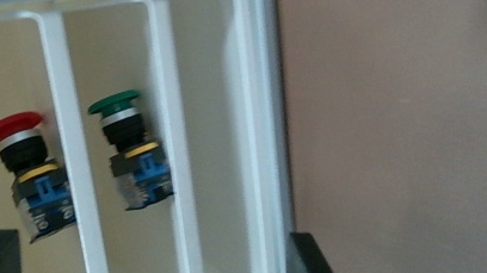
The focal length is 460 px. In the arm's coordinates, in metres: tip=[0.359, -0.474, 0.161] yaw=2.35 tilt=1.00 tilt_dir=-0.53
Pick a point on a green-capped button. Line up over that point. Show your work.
Green-capped button: pixel (125, 156)
Going straight down, the gripper lands at: (415, 140)
Error right in the image ≈ -0.129 m
Error up in the image ≈ -0.028 m
Image right, in the arm's axes = (cos(yaw), sin(yaw)) = (cos(2.35), sin(2.35)) = (-0.703, 0.711)
Image up, in the arm's axes = (-sin(yaw), cos(yaw)) = (-0.711, -0.703)
Move = error right * image right + error up * image up = -0.129 * (-0.703, 0.711) + (-0.028) * (-0.711, -0.703) = (0.111, -0.072) m
Goal = tip + move = (0.359, -0.474) + (0.111, -0.072) = (0.470, -0.546) m
Length of the move = sqrt(0.111^2 + (-0.072)^2) = 0.132 m
Lined up before the move (within 0.02 m)? 0.132 >= 0.02, so no
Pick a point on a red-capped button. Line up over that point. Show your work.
Red-capped button: pixel (25, 174)
Going straight down, the gripper lands at: (415, 140)
Error right in the image ≈ -0.150 m
Error up in the image ≈ -0.031 m
Image right, in the arm's axes = (cos(yaw), sin(yaw)) = (cos(2.35), sin(2.35)) = (-0.703, 0.711)
Image up, in the arm's axes = (-sin(yaw), cos(yaw)) = (-0.711, -0.703)
Move = error right * image right + error up * image up = -0.150 * (-0.703, 0.711) + (-0.031) * (-0.711, -0.703) = (0.127, -0.085) m
Goal = tip + move = (0.359, -0.474) + (0.127, -0.085) = (0.486, -0.559) m
Length of the move = sqrt(0.127^2 + (-0.085)^2) = 0.153 m
Lined up before the move (within 0.02 m)? 0.153 >= 0.02, so no
